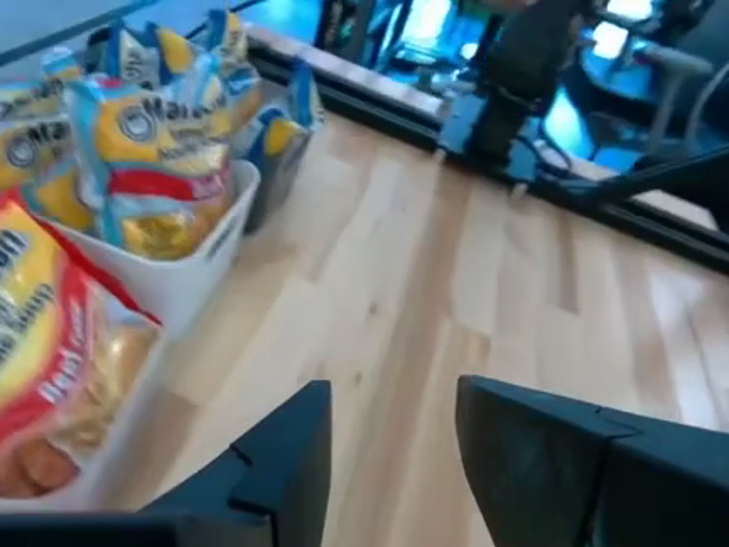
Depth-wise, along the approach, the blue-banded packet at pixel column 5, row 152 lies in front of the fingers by 23 cm.
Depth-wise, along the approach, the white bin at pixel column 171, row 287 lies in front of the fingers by 21 cm.
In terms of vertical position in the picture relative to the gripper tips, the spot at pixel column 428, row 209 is further up.
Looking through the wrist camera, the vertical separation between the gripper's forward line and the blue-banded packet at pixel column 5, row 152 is 3 cm up.
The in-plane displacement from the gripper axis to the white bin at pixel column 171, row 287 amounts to 11 cm left and 4 cm down.
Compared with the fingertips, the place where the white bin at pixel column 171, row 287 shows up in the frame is higher.
